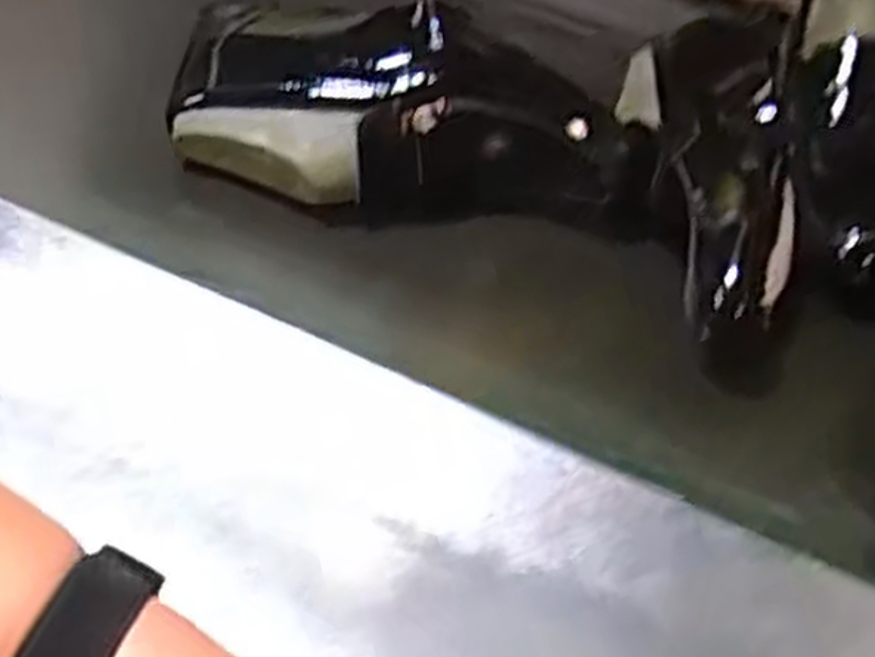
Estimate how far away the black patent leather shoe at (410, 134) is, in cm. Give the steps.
Edge pixels: (167, 113), (650, 137)
Physical size across the line of sight ~ 29.9 cm
Apparent size = sqrt((650 - 167)**2 + (137 - 113)**2) = 484 px
Focal length ~ 1150 px
Depth = focal length * physical size / apparent size = 1150 * 29.9 / 484 = 71.0 cm
